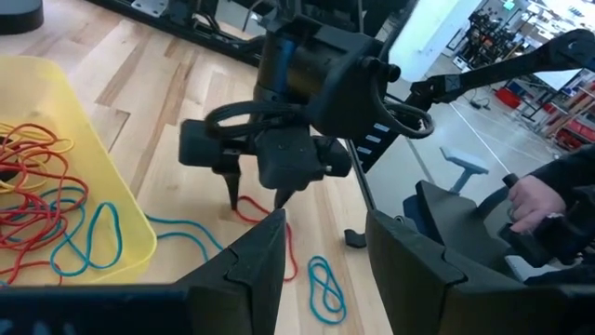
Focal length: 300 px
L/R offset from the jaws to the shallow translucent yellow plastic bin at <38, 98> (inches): 12 to the left
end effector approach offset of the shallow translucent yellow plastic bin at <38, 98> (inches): 9
